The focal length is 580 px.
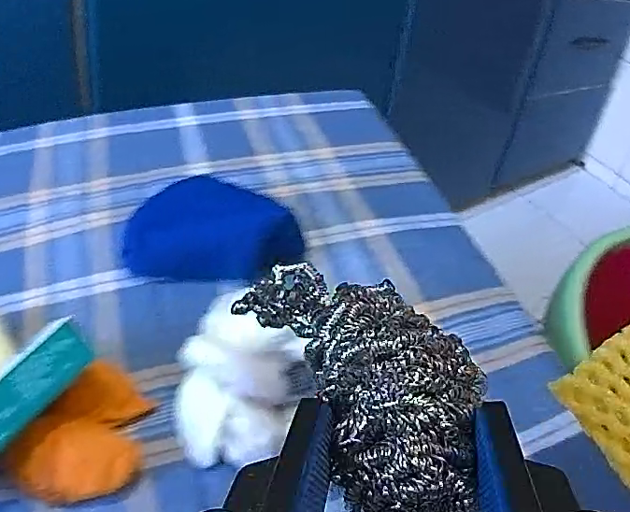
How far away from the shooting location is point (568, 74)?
3.792ft

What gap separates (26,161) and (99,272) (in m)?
0.131

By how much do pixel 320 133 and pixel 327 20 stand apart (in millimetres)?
382

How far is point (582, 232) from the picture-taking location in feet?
4.152

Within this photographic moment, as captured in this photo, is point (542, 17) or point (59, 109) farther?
point (542, 17)

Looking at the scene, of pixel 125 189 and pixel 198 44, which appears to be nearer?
pixel 125 189

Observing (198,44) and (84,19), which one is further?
(198,44)

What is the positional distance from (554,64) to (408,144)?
1.338 ft

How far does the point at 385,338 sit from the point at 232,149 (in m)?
0.285

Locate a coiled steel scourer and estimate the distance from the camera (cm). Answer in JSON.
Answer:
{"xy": [398, 423], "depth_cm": 11.4}

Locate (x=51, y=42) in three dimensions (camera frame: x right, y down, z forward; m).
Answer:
(-0.286, -0.223, 0.538)

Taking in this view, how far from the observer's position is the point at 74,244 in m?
0.311

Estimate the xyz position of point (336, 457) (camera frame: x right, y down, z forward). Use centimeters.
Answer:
(0.4, 4.2, 11.7)

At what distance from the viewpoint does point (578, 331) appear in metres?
0.308

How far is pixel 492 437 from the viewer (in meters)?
0.101

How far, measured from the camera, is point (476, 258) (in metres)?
0.331

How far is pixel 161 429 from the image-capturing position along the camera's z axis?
0.768 feet

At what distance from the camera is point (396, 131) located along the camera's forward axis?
954mm
